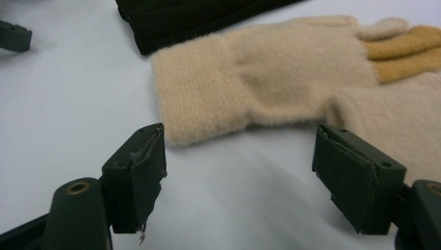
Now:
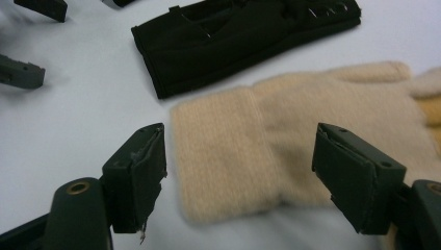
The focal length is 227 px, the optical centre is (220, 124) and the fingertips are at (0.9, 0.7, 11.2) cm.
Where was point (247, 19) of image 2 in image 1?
out of view
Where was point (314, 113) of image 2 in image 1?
[275, 46]
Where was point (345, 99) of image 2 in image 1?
[301, 36]
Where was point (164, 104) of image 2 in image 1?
[147, 59]
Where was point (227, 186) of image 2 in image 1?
[202, 109]
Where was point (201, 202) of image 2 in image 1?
[180, 123]
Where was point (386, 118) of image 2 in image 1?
[335, 51]
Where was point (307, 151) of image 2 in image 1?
[269, 76]
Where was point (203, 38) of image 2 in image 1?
[181, 2]
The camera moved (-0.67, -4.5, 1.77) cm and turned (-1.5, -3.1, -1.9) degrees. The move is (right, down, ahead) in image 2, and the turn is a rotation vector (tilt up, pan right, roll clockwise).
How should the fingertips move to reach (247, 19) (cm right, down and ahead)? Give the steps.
Same point in image 1: out of view, so can't triangulate
Depth ≈ 17.9 cm
Right of the camera = (x - centre x) × depth / focal length = (247 - 220) × 17.9 / 227 = 2.1 cm
Down from the camera = (y - centre y) × depth / focal length = (19 - 124) × 17.9 / 227 = -8.3 cm
Offset = (right, down, depth) - fingertips = (2.1, -8.3, 17.9) - (0.9, 0.7, 11.2) = (1.2, -9.0, 6.7) cm
Between the fingers? no
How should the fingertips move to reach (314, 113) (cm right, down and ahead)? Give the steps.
Same point in image 1: (275, 46)
Lens distortion: small
Corrected for the turn = (275, 46) rotated by (1.5, 3.1, 1.9) degrees = (292, 40)
Disparity in y = 40 - 113 = -73 px
Pixels from centre = 40 - 124 = -84 px
Depth = (focal length × move down - pixels from centre × move ahead) / disparity = (227 × (-4.5) - (-84) × 1.77) / (-73) = (-1021.5 - (-148.68)) / (-73) = -872.82 / (-73) = 12.0 cm
Right of the camera = (x - centre x) × depth / focal length = (314 - 220) × 12.0 / 227 = 5.0 cm
Down from the camera = (y - centre y) × depth / focal length = (113 - 124) × 12.0 / 227 = -0.6 cm
Offset = (right, down, depth) - fingertips = (5.0, -0.6, 12.0) - (0.9, 0.7, 11.2) = (4.1, -1.3, 0.8) cm
Between the fingers? maybe
